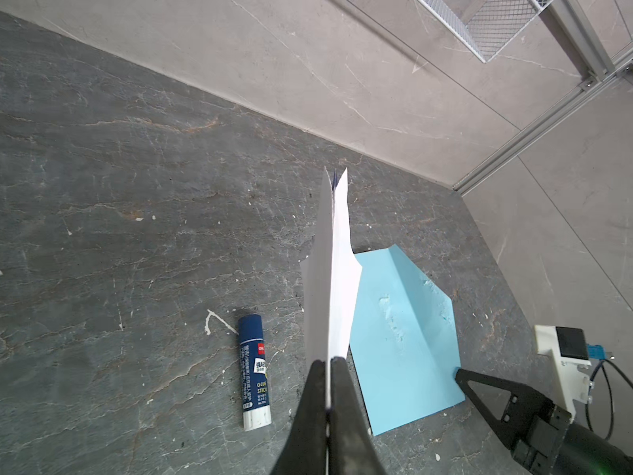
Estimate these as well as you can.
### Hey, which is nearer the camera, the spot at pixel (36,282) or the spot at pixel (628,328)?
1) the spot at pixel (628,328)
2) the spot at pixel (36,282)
2

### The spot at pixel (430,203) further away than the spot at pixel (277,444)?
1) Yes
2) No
1

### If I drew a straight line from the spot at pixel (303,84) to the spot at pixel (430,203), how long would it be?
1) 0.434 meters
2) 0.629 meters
1

